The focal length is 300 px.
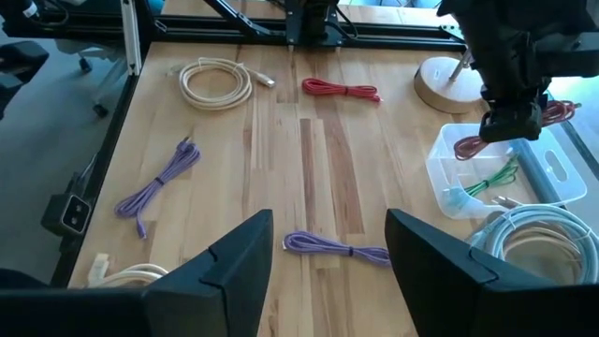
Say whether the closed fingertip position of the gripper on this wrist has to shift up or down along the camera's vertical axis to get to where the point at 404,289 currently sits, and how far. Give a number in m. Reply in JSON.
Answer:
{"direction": "down", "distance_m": 0.018}

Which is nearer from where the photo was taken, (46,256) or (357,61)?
(357,61)

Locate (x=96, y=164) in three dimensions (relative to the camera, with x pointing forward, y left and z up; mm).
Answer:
(486, 337, 7)

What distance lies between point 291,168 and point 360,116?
0.183m

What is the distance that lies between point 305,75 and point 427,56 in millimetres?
305

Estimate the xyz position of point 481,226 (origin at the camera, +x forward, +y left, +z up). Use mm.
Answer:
(403, -235, -77)

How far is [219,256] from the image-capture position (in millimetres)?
70

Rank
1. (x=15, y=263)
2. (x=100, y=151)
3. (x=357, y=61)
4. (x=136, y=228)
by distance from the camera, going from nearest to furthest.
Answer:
1. (x=136, y=228)
2. (x=100, y=151)
3. (x=357, y=61)
4. (x=15, y=263)

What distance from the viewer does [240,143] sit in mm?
534

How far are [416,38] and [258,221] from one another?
76.7cm

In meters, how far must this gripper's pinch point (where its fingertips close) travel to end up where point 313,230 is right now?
0.356

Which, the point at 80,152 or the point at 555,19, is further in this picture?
the point at 80,152

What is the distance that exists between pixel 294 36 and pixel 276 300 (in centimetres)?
54.4

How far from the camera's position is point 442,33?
2.454 feet

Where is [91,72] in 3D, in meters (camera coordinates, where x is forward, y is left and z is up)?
(1.750, 1.251, 0.561)

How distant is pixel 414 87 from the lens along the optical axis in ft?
2.140

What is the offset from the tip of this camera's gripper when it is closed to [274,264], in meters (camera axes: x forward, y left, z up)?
(0.317, 0.054, -0.116)

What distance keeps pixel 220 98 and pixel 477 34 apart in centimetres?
42.1

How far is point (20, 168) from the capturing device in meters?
1.387

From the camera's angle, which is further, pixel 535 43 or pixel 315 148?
pixel 315 148

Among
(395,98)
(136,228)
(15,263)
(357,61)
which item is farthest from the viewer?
(15,263)

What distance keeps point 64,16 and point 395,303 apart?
866 mm

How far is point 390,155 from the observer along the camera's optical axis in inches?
21.50

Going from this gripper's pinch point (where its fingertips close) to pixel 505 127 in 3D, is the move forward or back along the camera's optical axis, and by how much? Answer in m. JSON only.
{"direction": "forward", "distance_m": 0.211}

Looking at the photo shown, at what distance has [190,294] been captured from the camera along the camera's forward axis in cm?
4.5

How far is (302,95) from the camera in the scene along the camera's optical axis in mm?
611

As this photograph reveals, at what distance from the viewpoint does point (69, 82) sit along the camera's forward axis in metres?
1.695
